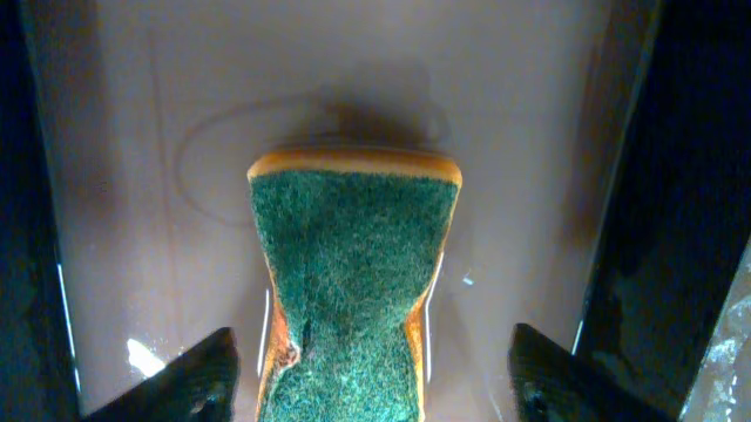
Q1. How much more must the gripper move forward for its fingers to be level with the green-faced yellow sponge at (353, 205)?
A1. About 1.4 centimeters.

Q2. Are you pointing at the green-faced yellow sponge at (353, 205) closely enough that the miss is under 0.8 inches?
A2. No.

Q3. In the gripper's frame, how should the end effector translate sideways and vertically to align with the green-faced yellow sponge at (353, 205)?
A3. Left: 0.5 centimeters, then up: 3.2 centimeters.

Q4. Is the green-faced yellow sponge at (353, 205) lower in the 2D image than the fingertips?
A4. No.

